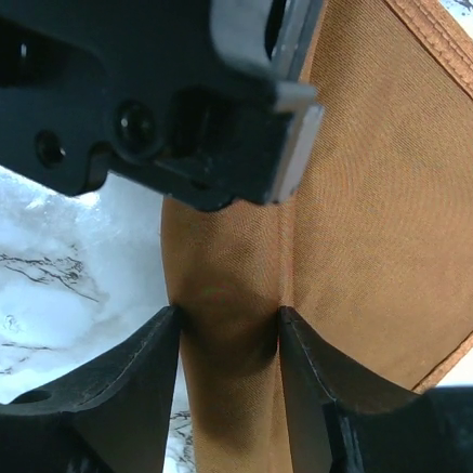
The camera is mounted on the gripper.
Prompt: Side of the cloth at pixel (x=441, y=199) with respect to the end effector: left or right? Tell me briefly.
Response: It's right for the cloth.

Prompt: How far must I push the gripper forward so the fingertips line up with the cloth? I need it in centimeters. Roughly is fine. Tell me briefly.
Response: About 4 cm.

